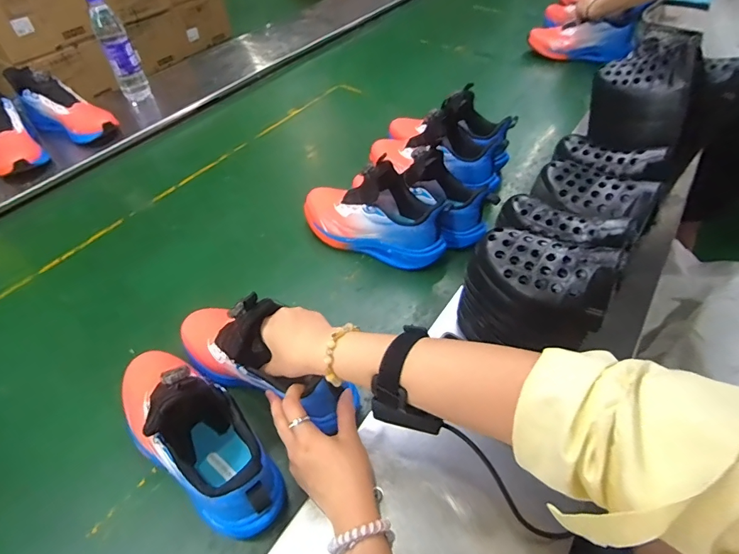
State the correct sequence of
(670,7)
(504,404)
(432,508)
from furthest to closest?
(670,7), (432,508), (504,404)

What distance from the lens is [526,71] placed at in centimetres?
126.4

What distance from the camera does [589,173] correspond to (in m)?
0.587

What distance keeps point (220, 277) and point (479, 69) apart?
1045 millimetres

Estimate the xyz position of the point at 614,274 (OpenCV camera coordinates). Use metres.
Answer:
(0.240, -0.003, 0.408)

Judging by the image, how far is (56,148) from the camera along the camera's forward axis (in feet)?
3.282

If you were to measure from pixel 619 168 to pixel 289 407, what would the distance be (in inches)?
21.95

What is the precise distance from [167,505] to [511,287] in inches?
17.83

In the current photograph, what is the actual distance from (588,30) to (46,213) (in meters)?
1.459

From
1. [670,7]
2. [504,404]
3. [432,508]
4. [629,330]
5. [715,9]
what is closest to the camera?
[504,404]

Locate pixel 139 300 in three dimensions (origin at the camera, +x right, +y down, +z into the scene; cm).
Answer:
(-37.5, 3.8, 68.1)

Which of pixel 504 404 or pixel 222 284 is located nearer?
pixel 504 404

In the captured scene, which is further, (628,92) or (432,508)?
(628,92)

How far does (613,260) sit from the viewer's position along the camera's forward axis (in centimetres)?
40.3

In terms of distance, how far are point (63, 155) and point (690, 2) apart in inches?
64.29

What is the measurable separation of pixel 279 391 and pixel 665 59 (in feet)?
2.288

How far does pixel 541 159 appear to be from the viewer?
0.891 meters

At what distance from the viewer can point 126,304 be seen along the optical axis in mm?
672

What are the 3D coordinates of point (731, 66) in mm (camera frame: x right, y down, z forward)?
(534, -311, 615)

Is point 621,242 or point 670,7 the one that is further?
point 670,7

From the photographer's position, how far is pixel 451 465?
44.8 cm

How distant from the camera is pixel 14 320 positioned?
63.1 centimetres

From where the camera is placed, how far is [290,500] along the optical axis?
468mm
